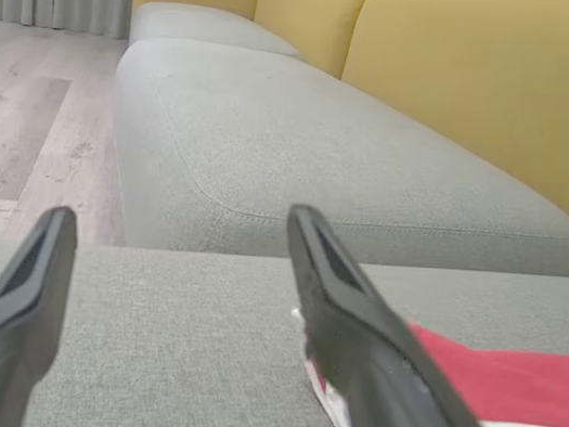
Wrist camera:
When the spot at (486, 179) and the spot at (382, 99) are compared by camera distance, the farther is the spot at (382, 99).
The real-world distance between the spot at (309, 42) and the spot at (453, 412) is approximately 1.93 meters.
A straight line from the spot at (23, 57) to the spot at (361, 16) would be 1.62 meters long.
